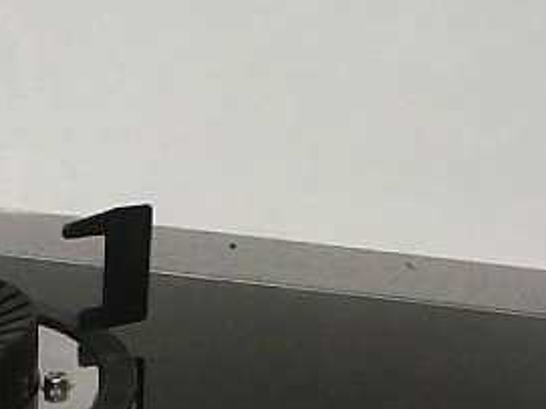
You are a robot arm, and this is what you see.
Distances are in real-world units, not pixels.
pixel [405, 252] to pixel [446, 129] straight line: 79 mm
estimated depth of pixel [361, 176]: 582 mm
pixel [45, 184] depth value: 619 mm
